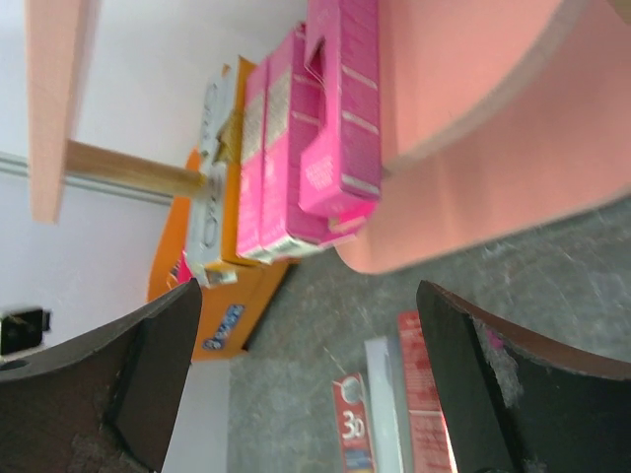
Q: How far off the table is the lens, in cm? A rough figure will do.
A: 34
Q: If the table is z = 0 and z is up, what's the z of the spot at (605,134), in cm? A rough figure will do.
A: 3
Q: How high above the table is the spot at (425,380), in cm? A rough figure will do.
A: 4
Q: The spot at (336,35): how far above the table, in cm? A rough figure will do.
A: 23
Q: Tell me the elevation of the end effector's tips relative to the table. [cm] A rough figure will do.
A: 25
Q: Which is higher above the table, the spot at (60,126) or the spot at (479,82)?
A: spot at (60,126)
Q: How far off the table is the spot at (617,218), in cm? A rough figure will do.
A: 0
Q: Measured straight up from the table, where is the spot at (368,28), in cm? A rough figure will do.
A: 21
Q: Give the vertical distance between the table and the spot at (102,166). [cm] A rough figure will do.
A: 32
